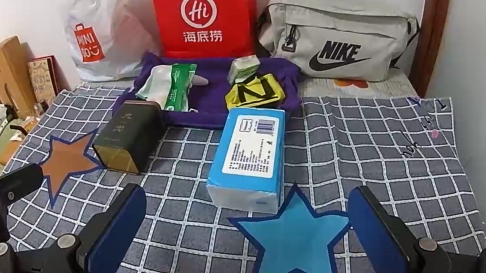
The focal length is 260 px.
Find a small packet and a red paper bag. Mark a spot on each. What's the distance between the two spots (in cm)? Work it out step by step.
Small packet: pixel (244, 67), depth ~ 52.7 cm
Red paper bag: pixel (203, 7), depth ~ 55.5 cm
Difference across the image ~ 17.3 cm
Depth difference = 55.5 - 52.7 = 2.8 cm
Total distance = sqrt(difference across the image**2 + depth difference**2) = sqrt(17.3**2 + 2.8**2) = 17.5 cm
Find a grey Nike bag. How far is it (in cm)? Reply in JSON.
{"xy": [341, 39], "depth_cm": 54.2}
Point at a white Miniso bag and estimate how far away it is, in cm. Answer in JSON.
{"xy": [96, 24], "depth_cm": 51.0}
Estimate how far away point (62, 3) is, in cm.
48.8
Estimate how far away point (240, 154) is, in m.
0.351
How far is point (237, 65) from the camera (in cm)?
52.6
